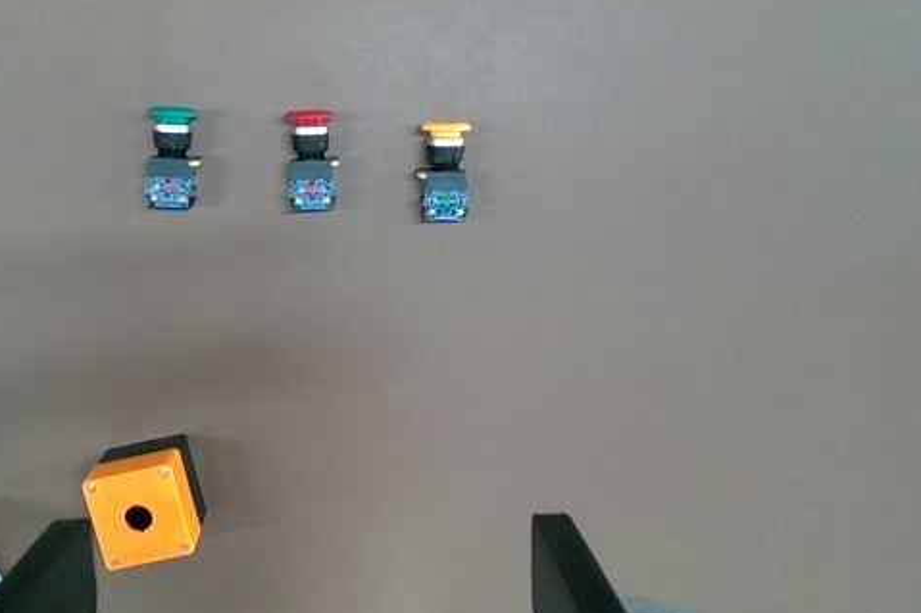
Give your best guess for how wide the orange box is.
86 mm
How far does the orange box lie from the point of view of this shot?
576 mm
